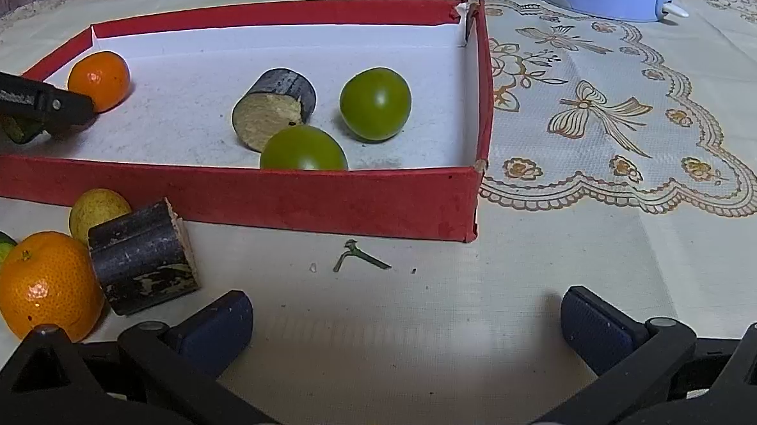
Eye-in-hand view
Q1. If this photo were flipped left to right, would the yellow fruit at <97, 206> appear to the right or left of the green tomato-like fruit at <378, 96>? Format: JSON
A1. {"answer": "right"}

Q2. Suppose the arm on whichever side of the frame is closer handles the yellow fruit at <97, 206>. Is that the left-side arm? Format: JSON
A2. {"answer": "yes"}

